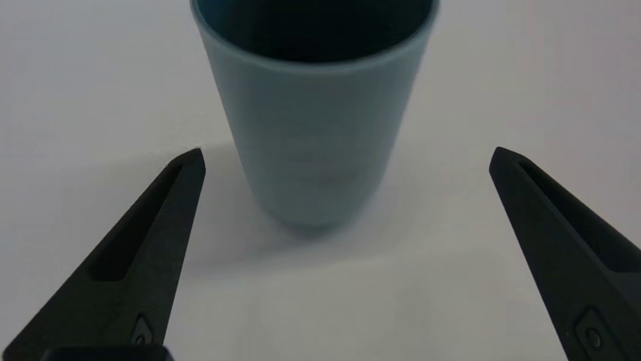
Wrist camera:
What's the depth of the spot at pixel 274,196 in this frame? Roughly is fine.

~17 cm.

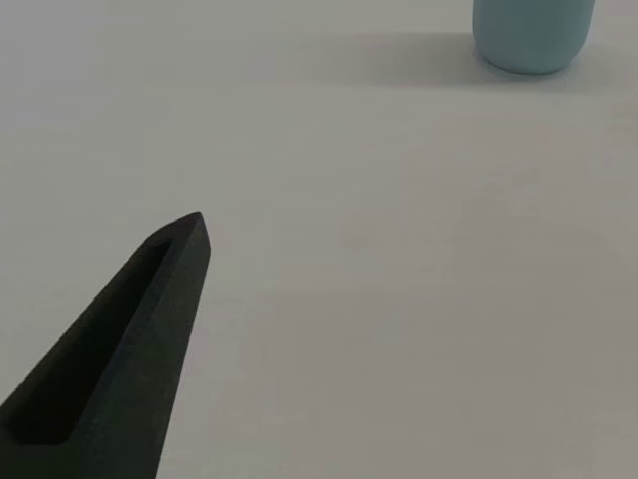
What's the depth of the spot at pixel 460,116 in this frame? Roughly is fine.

~36 cm.

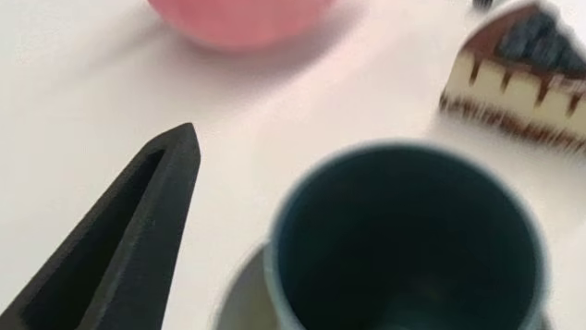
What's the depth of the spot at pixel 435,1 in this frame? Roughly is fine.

~44 cm.

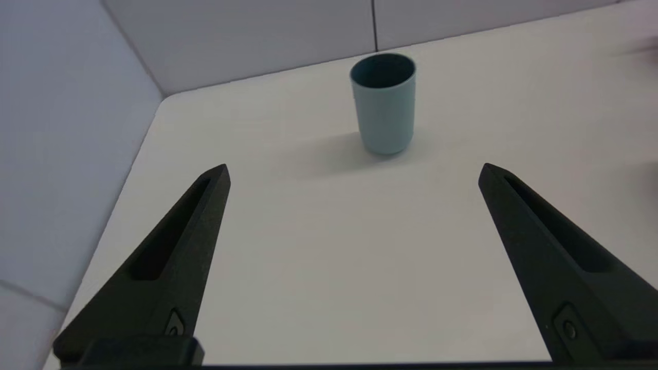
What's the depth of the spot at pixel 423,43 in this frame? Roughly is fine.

~59 cm.

